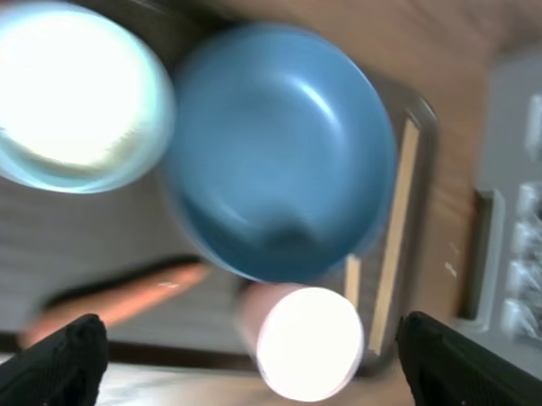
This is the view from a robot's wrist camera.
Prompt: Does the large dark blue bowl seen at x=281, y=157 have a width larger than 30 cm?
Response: no

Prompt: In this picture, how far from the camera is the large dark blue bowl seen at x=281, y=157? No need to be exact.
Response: ~34 cm

